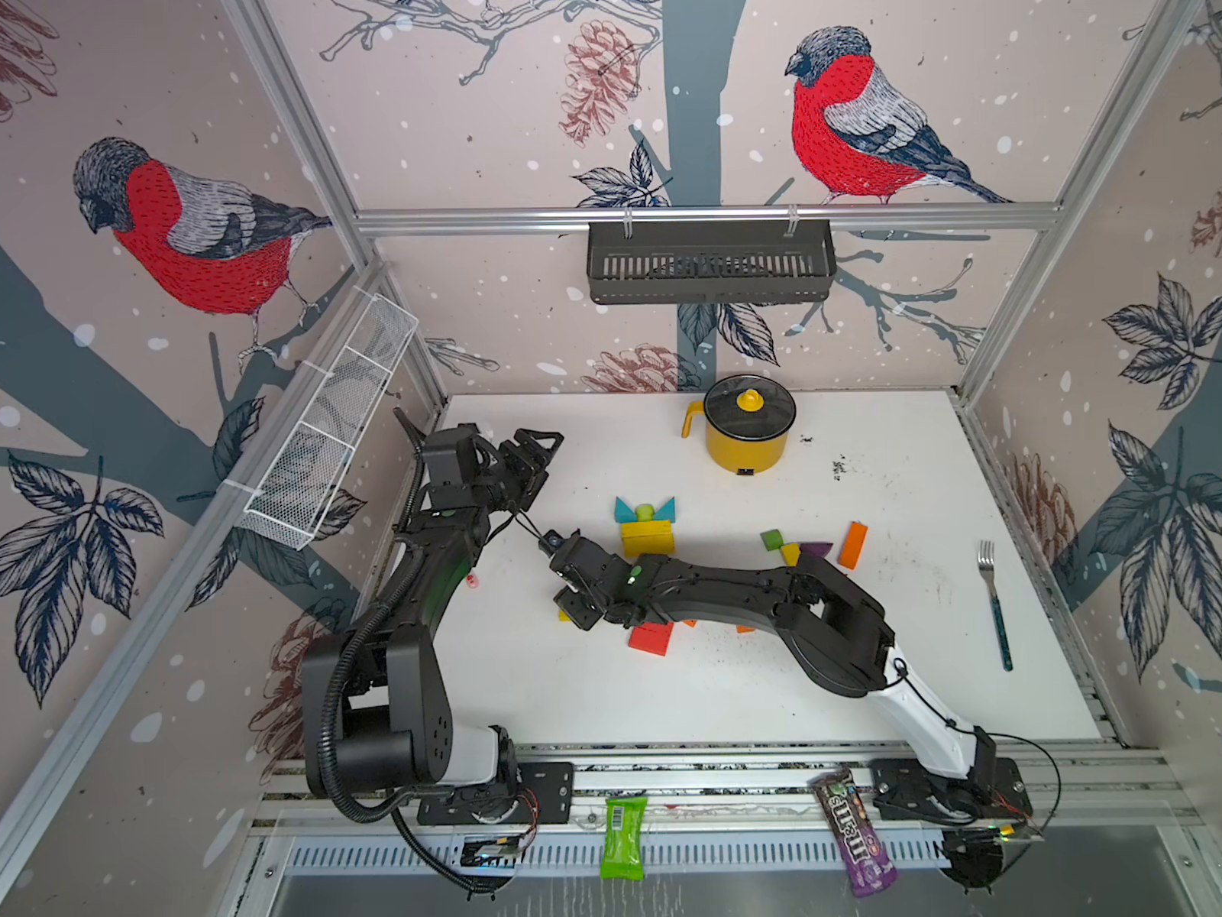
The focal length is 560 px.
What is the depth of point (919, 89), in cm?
82.7
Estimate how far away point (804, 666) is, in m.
0.556
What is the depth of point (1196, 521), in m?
0.688
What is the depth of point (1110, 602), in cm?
85.1
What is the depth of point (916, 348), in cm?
119.1
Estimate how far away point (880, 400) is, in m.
1.231
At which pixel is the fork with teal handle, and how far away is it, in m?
(986, 549), 0.962 m
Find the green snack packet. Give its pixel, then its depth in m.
(625, 817), 0.716 m
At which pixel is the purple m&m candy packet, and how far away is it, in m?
(871, 870), 0.682 m
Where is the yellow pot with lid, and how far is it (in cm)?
(750, 417), 110.1 cm
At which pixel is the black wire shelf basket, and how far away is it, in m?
(672, 261), 1.075 m
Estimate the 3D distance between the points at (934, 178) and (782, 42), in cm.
33.7
